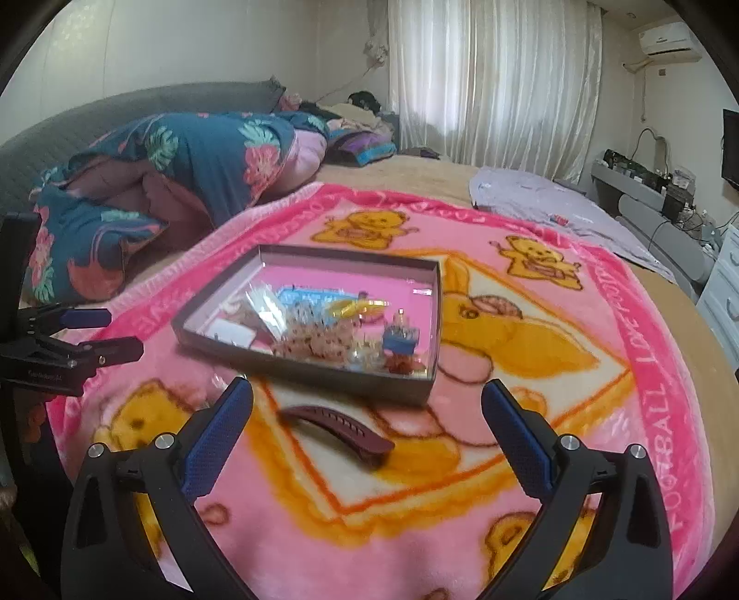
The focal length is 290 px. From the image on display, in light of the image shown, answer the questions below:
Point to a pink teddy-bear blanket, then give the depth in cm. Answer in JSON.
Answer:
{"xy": [600, 370], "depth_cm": 26.8}

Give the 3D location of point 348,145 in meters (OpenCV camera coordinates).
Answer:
(-0.091, -0.760, 1.215)

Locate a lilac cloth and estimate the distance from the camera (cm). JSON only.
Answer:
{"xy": [554, 203], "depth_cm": 90.2}

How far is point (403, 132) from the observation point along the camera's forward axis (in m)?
2.369

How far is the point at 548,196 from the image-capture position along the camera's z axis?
1.011 metres

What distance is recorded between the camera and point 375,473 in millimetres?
196

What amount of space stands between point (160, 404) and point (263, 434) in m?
0.123

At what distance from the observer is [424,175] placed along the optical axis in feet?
3.685

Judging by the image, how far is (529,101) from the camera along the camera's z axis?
5.772 feet

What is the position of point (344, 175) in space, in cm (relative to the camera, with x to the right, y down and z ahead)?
(-9.2, -53.2, 109.7)

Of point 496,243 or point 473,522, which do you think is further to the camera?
point 496,243

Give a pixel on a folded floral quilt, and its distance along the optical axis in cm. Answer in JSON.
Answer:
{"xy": [184, 156], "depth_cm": 43.4}

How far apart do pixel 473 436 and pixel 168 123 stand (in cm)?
74.6

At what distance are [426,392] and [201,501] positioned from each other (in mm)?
216

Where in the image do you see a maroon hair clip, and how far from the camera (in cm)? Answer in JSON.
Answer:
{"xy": [339, 429], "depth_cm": 20.5}

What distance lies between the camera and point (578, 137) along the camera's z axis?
1.756 metres

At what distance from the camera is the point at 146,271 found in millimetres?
483

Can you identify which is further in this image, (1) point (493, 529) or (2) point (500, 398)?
(1) point (493, 529)

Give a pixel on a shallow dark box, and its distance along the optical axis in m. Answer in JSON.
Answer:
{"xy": [305, 366], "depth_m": 0.247}

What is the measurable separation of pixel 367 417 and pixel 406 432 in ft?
0.125

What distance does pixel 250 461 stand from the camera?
19.2cm

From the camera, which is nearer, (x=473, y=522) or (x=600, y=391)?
(x=473, y=522)
